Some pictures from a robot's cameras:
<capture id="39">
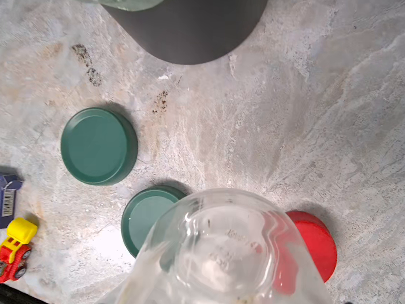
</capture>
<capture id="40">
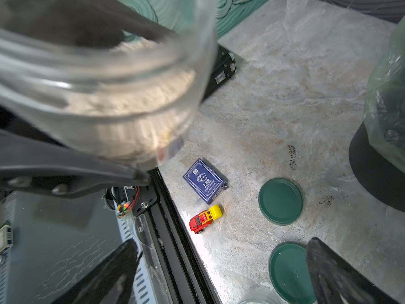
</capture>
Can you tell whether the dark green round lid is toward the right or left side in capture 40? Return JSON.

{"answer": "right"}

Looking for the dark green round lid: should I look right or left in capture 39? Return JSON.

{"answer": "left"}

